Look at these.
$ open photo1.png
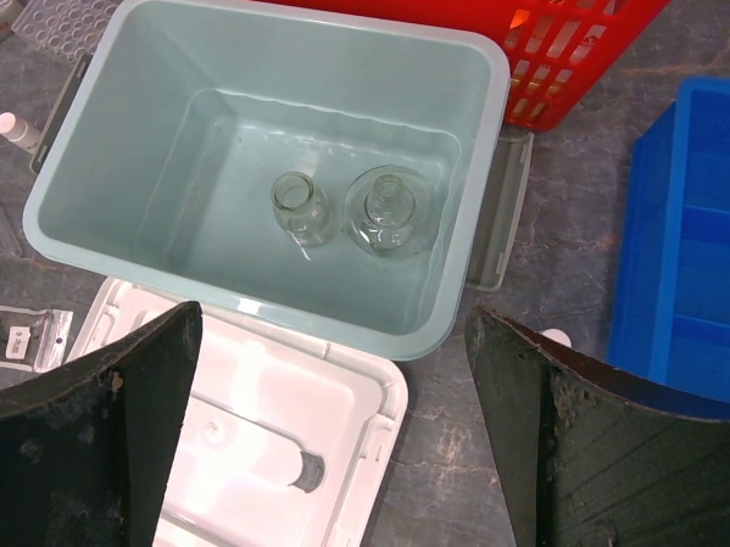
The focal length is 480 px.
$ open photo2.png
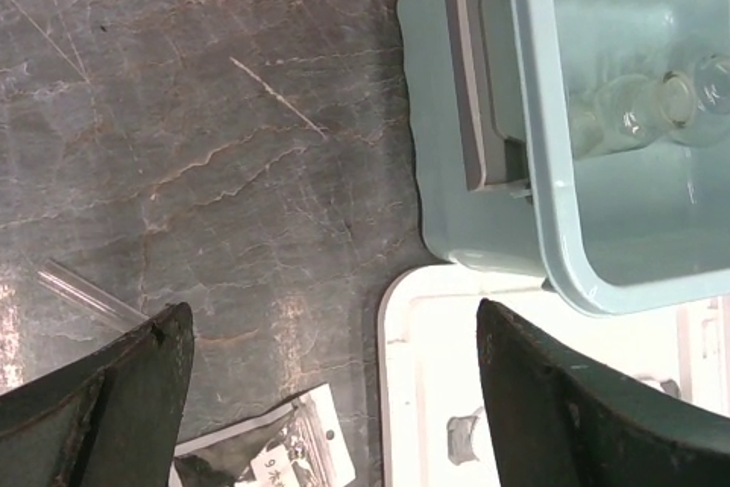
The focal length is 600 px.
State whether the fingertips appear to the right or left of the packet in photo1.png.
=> right
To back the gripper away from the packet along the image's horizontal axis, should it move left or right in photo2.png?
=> right
